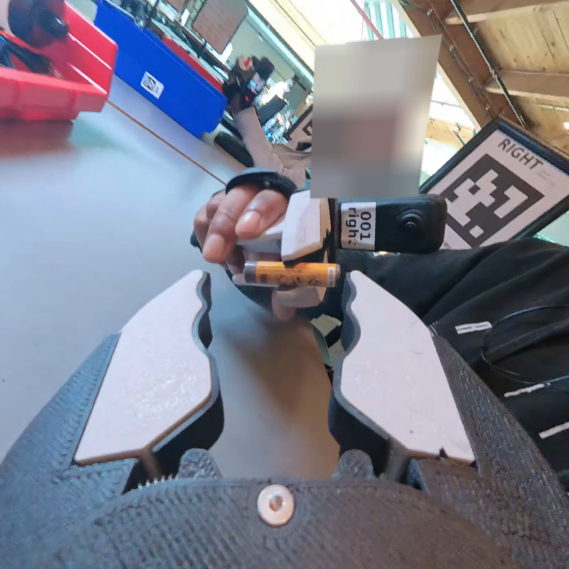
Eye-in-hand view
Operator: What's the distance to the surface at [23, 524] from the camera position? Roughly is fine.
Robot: 5 centimeters
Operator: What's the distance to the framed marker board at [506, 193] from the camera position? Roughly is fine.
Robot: 65 centimeters
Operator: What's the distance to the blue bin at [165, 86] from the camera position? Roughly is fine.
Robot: 69 centimeters
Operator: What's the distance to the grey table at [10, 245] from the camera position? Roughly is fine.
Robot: 20 centimeters
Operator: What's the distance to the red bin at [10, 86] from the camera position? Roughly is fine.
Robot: 25 centimeters
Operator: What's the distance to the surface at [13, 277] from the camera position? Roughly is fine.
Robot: 18 centimeters
